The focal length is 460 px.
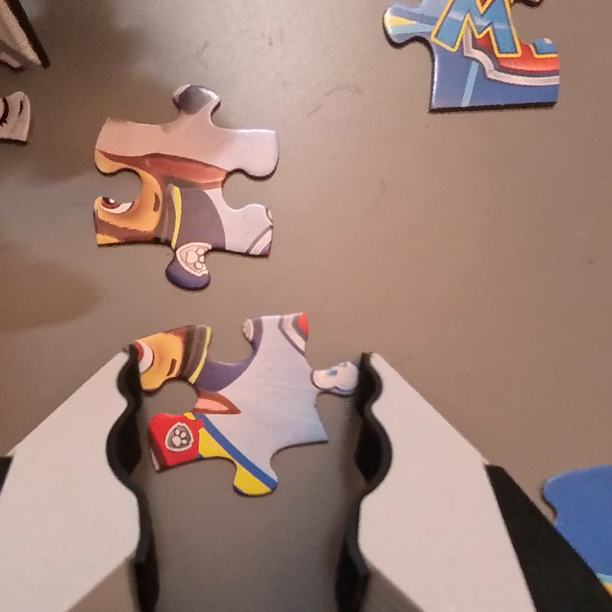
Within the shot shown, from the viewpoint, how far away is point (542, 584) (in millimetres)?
65

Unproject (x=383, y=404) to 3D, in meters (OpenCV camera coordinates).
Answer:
(0.017, 0.023, 0.106)

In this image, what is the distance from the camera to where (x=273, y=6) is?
0.183m

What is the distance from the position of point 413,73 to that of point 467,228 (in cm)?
5.7

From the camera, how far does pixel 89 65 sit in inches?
6.70

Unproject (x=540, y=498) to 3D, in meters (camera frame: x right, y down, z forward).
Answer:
(0.077, 0.065, 0.153)

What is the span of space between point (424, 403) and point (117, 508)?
71 mm

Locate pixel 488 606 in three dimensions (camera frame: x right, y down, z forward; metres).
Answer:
(0.025, 0.042, 0.061)

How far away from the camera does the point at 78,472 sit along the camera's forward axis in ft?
0.254

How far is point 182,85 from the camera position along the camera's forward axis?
0.566 ft

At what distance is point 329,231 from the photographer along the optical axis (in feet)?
0.546

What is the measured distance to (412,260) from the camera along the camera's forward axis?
6.59 inches

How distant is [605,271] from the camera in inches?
6.85

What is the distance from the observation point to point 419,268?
6.57 inches
